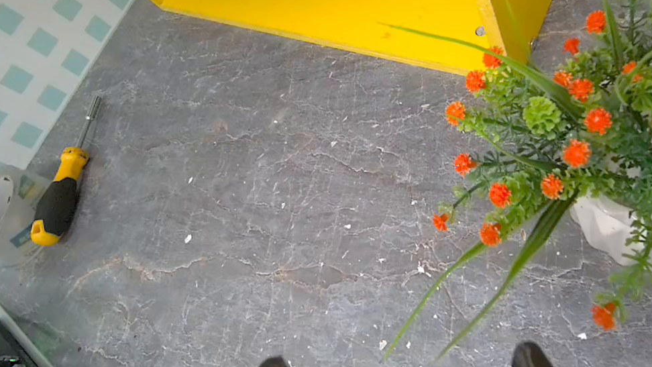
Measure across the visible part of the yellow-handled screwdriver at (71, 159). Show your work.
Actual span ≈ 17.6 cm
Edge pixels: (44, 245), (91, 102)
Span in the image = sqrt((91 - 44)^2 + (245 - 102)^2) = 151 px
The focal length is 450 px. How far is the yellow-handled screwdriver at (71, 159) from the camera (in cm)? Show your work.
Depth = focal length * actual span / span in the image = 450 * 17.6 / 151 = 52.5 cm
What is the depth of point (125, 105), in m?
0.564
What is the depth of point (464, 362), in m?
0.291
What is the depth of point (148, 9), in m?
0.642
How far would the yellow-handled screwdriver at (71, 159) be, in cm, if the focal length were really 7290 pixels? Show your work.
Depth = focal length * actual span / span in the image = 7290 * 17.6 / 151 = 849.7 cm
